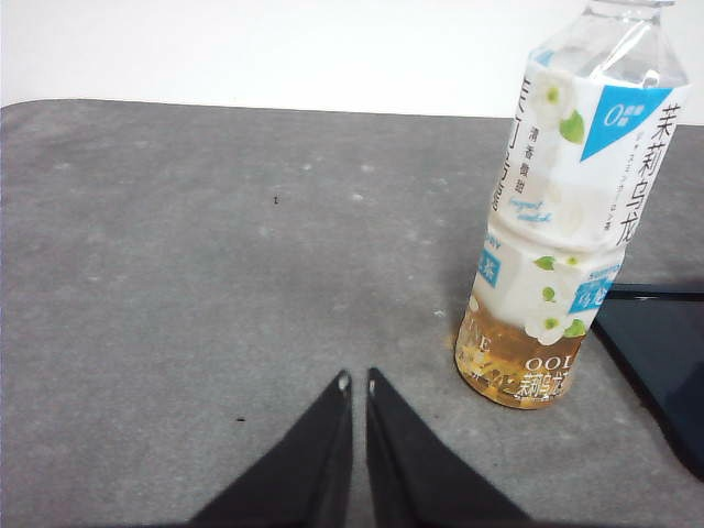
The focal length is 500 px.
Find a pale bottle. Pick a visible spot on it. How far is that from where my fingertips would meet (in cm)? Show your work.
Where the fingertips would meet: pixel (364, 385), depth ≈ 12.3 cm
Pale bottle: pixel (570, 209), depth ≈ 19.2 cm
Forward = object depth - fingertip depth = 19.2 - 12.3 = 6.9 cm
Right of the fingertips ≈ 7.9 cm
Down from the fingertips ≈ -5.1 cm
Straight-line distance = √(forward² + right² + down²) = √(6.9² + 7.9² + (-5.1)²) = 11.7 cm
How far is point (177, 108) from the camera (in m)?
0.661
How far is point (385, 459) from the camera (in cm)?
8.4
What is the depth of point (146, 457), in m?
0.233
